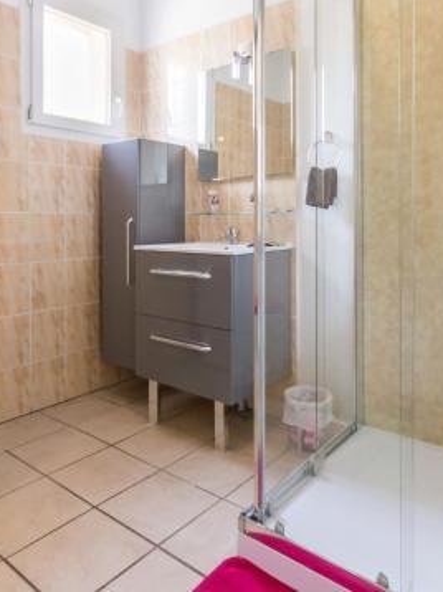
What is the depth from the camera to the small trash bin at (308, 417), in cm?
179.7
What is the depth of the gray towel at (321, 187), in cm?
185.3
